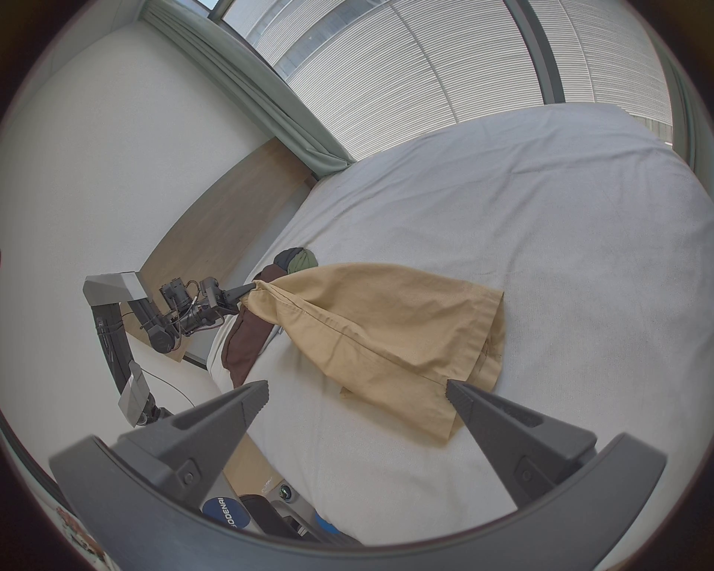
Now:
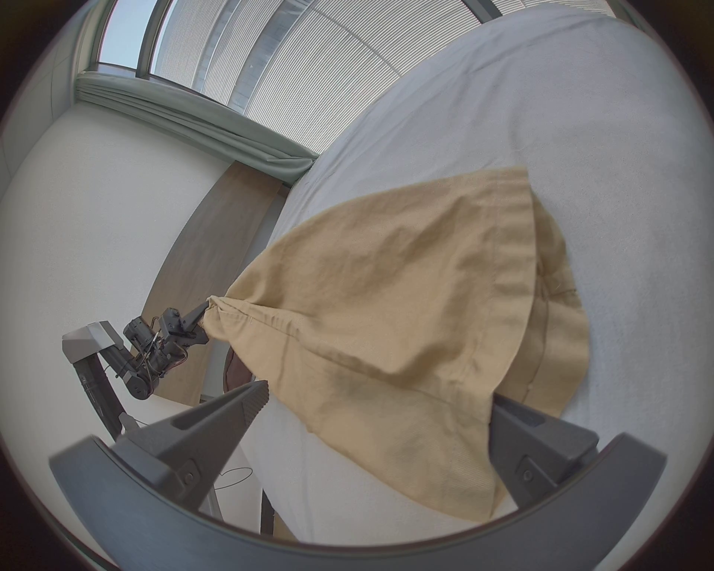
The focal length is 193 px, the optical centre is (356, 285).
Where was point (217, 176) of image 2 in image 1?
[254, 147]
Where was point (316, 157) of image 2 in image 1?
[351, 162]
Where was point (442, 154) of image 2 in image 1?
[466, 246]
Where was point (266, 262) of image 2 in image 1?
[327, 275]
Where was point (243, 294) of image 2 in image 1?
[294, 289]
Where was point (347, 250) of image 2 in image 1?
[400, 298]
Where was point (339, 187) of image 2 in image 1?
[378, 218]
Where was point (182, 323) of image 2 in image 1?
[226, 296]
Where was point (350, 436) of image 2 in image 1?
[388, 395]
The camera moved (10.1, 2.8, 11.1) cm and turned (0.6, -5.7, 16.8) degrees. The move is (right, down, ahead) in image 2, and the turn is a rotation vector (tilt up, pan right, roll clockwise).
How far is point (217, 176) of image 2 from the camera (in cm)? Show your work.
Same point in image 1: (254, 147)
Lens distortion: too large to triangulate
Depth ≈ 100.8 cm
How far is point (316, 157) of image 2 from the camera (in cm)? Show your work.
Same point in image 1: (351, 162)
Lens distortion: too large to triangulate
Depth ≈ 110.2 cm
